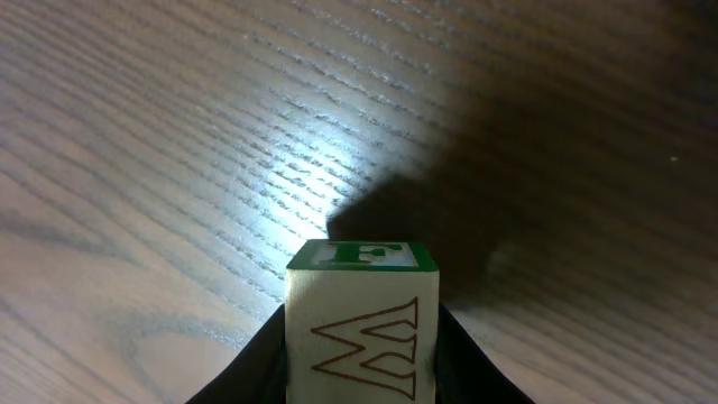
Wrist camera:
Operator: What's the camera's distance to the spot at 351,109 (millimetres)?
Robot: About 90 millimetres
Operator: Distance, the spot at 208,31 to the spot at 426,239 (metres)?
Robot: About 0.078 metres
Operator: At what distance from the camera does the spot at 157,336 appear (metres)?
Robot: About 0.138 metres
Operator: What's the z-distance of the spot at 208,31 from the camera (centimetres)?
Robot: About 9.2 centimetres
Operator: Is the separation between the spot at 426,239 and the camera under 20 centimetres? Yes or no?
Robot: Yes
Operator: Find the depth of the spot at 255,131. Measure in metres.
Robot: About 0.098 metres
